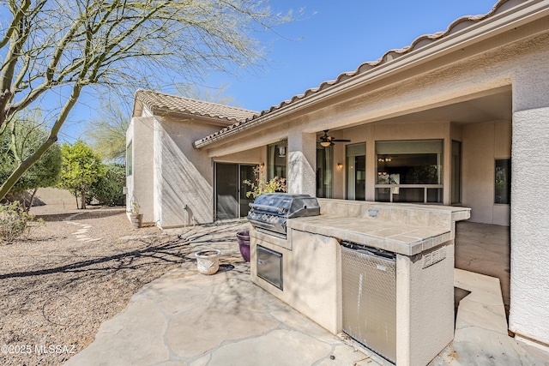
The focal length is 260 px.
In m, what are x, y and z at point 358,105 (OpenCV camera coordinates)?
(1.52, -1.42, 4.69)

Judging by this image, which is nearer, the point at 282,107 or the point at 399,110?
the point at 399,110

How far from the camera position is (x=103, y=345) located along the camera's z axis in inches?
124

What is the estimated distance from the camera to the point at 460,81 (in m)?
3.36

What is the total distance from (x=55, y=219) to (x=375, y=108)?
54.1 feet

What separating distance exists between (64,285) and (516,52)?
780 centimetres

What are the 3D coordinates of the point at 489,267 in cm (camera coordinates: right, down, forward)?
(473, 187, 569)

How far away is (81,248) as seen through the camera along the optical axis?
305 inches

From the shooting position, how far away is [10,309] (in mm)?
3977

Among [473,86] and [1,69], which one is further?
[1,69]

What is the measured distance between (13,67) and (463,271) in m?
9.44

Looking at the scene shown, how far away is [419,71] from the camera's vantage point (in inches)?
142

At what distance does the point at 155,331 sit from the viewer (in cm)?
345

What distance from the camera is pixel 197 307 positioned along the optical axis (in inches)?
162

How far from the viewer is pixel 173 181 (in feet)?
35.5

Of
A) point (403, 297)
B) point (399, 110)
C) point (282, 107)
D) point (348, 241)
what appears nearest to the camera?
point (403, 297)

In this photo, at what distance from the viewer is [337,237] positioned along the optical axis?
10.4 ft

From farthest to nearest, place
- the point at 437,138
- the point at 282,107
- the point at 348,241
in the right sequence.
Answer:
the point at 437,138
the point at 282,107
the point at 348,241

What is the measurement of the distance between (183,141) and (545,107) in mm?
10765

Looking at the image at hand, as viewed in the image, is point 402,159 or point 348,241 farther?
point 402,159

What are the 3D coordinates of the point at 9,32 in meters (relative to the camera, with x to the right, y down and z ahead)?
(-4.21, -2.40, 4.12)

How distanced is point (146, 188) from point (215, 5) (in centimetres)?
913

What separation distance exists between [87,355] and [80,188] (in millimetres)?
19585
